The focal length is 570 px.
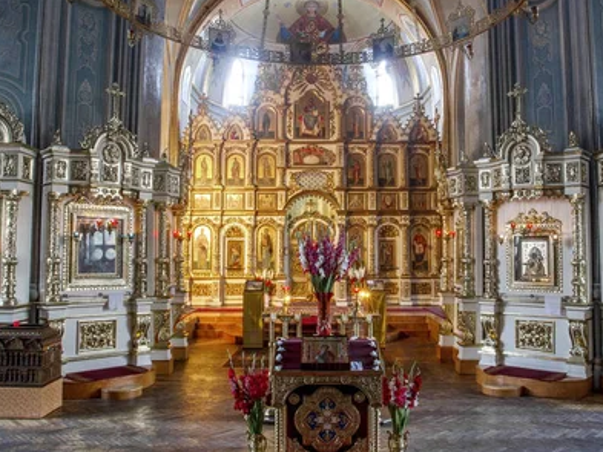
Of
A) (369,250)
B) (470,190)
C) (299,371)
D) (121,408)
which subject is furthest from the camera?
(369,250)

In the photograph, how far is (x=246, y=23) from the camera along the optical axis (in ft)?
73.2

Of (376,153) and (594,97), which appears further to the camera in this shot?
(376,153)

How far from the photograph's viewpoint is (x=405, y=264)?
62.0 feet

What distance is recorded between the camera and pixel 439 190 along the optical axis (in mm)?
17651

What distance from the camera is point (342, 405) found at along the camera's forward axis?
5353 mm

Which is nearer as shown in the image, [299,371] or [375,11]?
[299,371]

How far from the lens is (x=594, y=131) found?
902cm

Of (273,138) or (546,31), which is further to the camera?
(273,138)

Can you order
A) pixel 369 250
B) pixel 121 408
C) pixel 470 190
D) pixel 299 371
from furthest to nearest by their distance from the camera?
pixel 369 250, pixel 470 190, pixel 121 408, pixel 299 371

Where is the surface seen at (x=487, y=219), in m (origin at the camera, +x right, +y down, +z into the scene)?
(3.39, -0.11, 10.31)

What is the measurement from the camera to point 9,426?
749 cm

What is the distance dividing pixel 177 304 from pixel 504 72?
8.14 meters

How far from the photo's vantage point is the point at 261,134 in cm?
1937

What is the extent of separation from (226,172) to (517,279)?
11.6 m

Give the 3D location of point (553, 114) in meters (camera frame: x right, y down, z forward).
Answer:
(4.37, -1.94, 9.69)

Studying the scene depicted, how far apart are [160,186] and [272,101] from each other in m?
9.29

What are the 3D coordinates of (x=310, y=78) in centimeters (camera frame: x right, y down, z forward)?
(32, -499, 1926)

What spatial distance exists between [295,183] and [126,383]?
10814 millimetres

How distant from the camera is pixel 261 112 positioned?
63.7 feet

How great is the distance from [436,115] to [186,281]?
985 centimetres

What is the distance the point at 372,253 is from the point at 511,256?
9082 mm

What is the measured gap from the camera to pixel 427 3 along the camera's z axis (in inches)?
687
